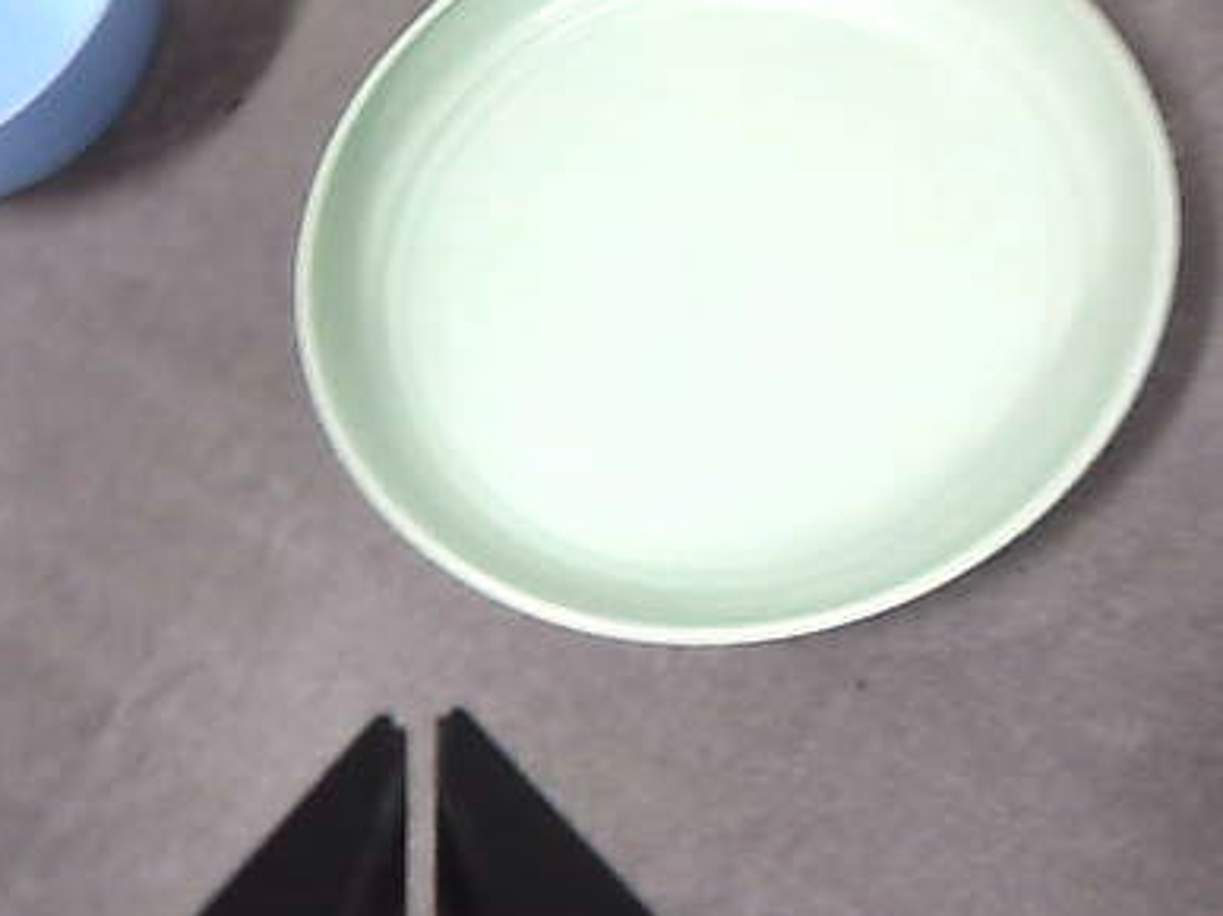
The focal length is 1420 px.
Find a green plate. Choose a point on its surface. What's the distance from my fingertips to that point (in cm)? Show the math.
Where the fingertips would meet: at (425, 760), depth ≈ 12.3 cm
Green plate: at (737, 247), depth ≈ 35.8 cm
Forward = object depth − fingertip depth = 35.8 − 12.3 = 23.5 cm
Right of the fingertips ≈ 8.1 cm
Down from the fingertips ≈ -7.3 cm
Distance = √(forward² + right² + down²) = √(23.5² + 8.1² + (-7.3)²) = 25.9 cm
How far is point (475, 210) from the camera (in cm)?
38.0
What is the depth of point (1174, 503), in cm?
30.8
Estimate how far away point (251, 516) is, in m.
0.373
